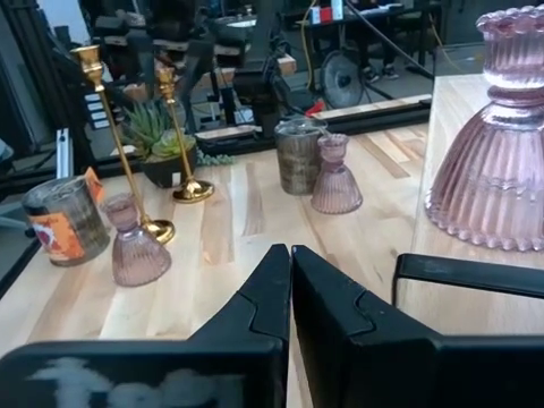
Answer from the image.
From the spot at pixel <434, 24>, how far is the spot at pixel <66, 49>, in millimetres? Around 4104 millimetres
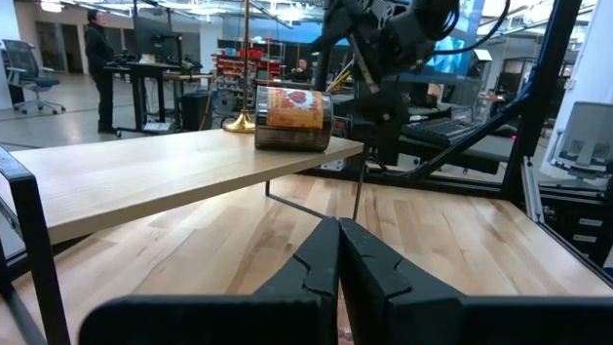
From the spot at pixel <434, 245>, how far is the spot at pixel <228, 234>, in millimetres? Around 286 millimetres
